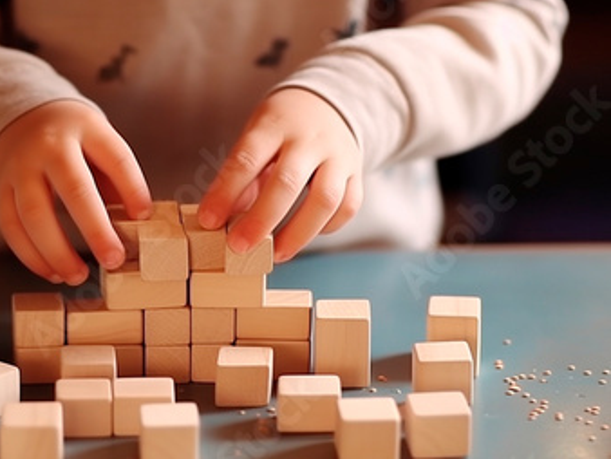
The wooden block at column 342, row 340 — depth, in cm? 116.8 cm
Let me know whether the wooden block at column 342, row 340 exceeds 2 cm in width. yes
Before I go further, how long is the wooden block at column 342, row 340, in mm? 48 mm
